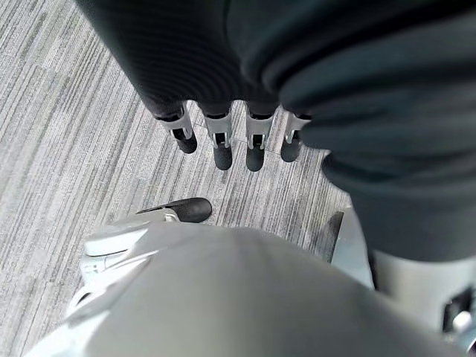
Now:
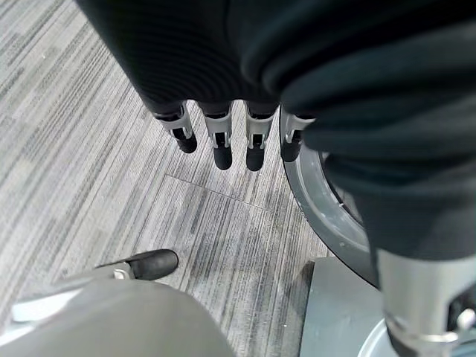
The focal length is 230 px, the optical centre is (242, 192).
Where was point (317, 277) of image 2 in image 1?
[345, 226]
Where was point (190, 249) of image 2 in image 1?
[221, 199]
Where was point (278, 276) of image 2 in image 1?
[306, 225]
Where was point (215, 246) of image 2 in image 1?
[245, 196]
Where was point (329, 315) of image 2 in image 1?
[356, 260]
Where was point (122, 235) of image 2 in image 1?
[158, 184]
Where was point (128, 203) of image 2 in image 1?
[161, 153]
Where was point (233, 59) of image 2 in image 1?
on the gripper
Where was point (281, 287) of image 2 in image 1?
[308, 235]
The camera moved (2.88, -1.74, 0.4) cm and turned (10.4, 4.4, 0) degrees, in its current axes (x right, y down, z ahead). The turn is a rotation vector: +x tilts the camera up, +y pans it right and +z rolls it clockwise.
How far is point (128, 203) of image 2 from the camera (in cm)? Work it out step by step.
Match in image 1: (161, 153)
Lens distortion: small
Corrected for the turn = (161, 153) rotated by (-10.4, -4.4, 0) degrees = (142, 195)
Shift in x = 142 − 128 = 14 px
Pixels from centre = 142 − 242 = -100 px
Depth = (focal length × move right − pixels from centre × move ahead) / shift = (230 × 2.88 − (-100) × 0.4) / 14 = (662.4 − (-40)) / 14 = 702.4 / 14 = 50.2 cm
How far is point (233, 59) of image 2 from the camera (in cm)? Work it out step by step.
Match in image 1: it moves with the camera, so can't triangulate
Depth ≈ 6.7 cm
